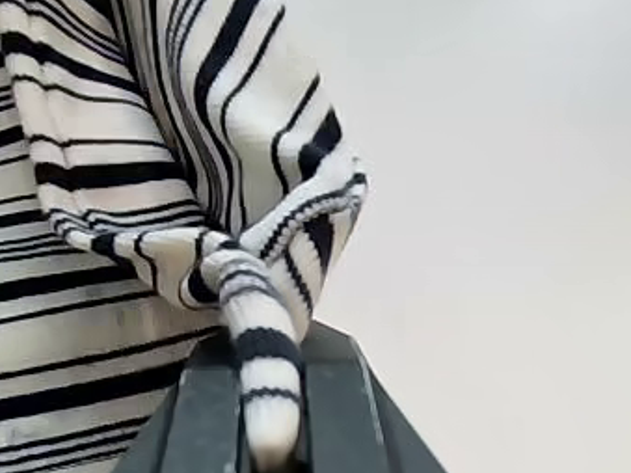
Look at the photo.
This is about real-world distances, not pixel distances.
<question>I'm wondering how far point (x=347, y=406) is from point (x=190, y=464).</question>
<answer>Roughly 2 cm.</answer>
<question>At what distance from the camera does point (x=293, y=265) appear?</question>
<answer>Roughly 8 cm.</answer>
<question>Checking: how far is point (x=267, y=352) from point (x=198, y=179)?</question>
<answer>Roughly 5 cm.</answer>
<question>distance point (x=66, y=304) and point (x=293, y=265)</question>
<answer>Roughly 6 cm.</answer>
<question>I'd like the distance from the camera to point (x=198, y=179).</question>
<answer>Roughly 11 cm.</answer>
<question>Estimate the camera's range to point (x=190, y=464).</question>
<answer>Roughly 6 cm.</answer>
